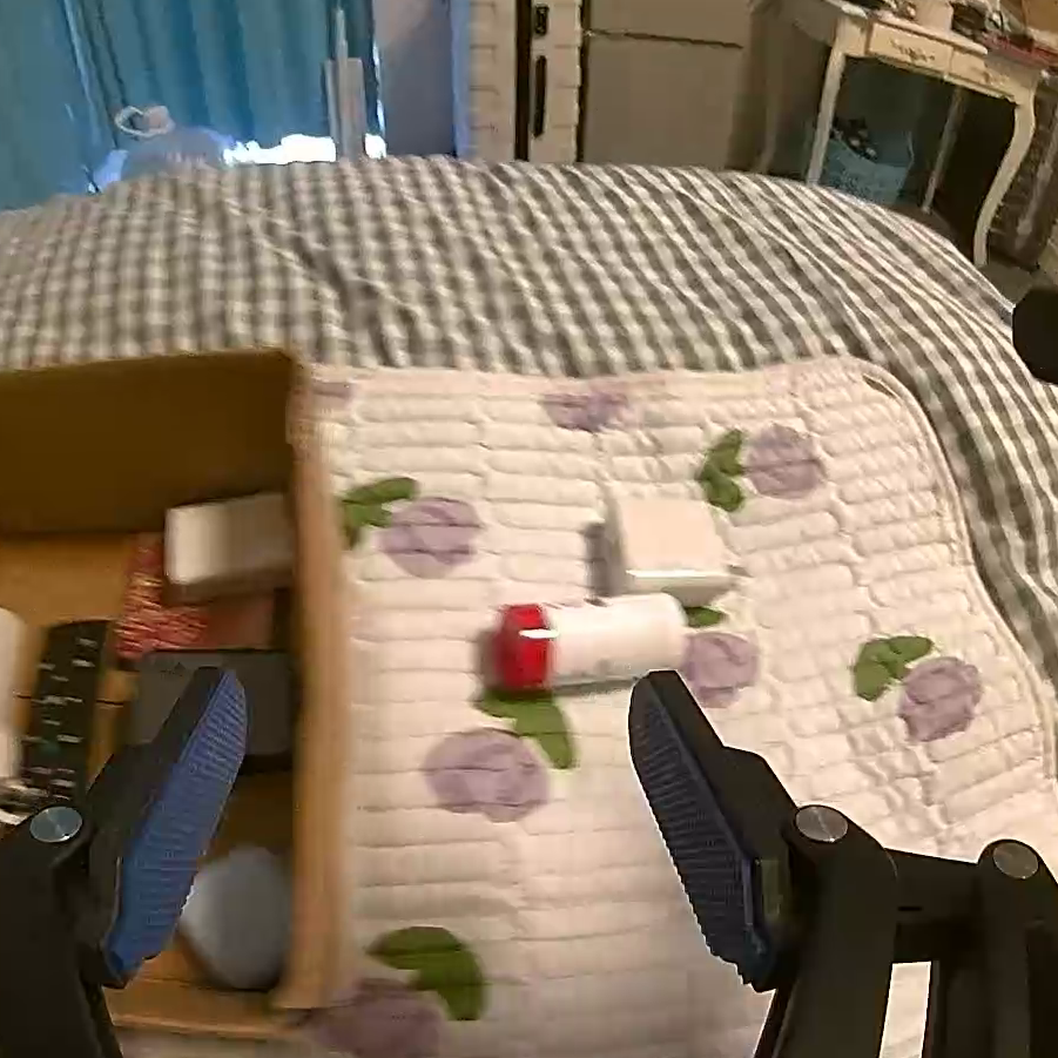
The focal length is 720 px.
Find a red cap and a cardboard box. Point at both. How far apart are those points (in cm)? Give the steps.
Red cap: pixel (523, 644), depth: about 27.3 cm
Cardboard box: pixel (14, 490), depth: about 29.4 cm
Offset in the image plane: about 23.5 cm
Depth offset = 29.4 - 27.3 = 2.1 cm
Distance = sqrt(offset in the image plane^2 + depth offset^2) = sqrt(23.5^2 + 2.1^2) = 23.6 cm
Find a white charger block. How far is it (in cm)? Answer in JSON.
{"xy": [223, 547], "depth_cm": 28.8}
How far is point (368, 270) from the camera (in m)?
0.414
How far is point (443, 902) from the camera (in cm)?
23.2
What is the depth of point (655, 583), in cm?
30.7
